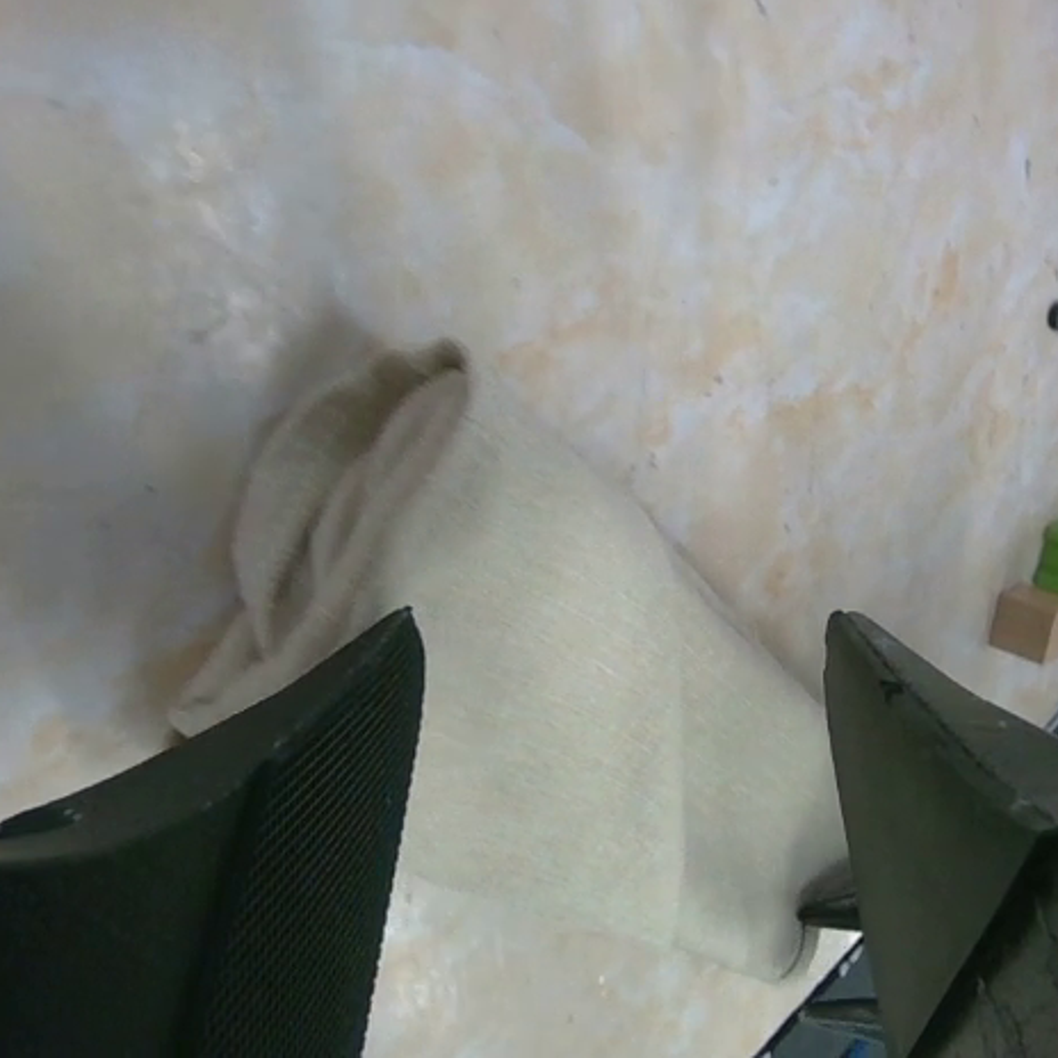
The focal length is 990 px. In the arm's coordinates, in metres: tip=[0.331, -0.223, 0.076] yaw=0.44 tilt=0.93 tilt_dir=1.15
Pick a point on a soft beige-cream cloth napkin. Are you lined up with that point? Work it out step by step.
Soft beige-cream cloth napkin: at (625, 790)
Spot straight below the gripper: (492, 581)
Offset right in the picture ~ 0.036 m
Offset up in the picture ~ -0.061 m
Picture right, in the arm's axes = (cos(yaw), sin(yaw)) = (cos(0.44), sin(0.44)) = (0.905, 0.426)
Picture up, in the arm's axes = (-sin(yaw), cos(yaw)) = (-0.426, 0.905)
Move = offset right * picture right + offset up * picture up = 0.036 * (0.905, 0.426) + (-0.061) * (-0.426, 0.905) = (0.059, -0.040) m
Target = tip + move = (0.331, -0.223) + (0.059, -0.040) = (0.390, -0.263) m
Distance to move = sqrt(0.059**2 + (-0.040)**2) = 0.071 m
Lined up (within 0.02 m)? 0.071 >= 0.02, so no
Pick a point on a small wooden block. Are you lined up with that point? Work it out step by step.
Small wooden block: at (1034, 614)
Spot straight below the gripper: (492, 581)
Offset right in the picture ~ 0.298 m
Offset up in the picture ~ -0.107 m
Picture right, in the arm's axes = (cos(yaw), sin(yaw)) = (cos(0.44), sin(0.44)) = (0.905, 0.426)
Picture up, in the arm's axes = (-sin(yaw), cos(yaw)) = (-0.426, 0.905)
Move = offset right * picture right + offset up * picture up = 0.298 * (0.905, 0.426) + (-0.107) * (-0.426, 0.905) = (0.315, 0.030) m
Target = tip + move = (0.331, -0.223) + (0.315, 0.030) = (0.646, -0.193) m
Distance to move = sqrt(0.315**2 + 0.030**2) = 0.316 m
Lined up (within 0.02 m)? 0.316 >= 0.02, so no
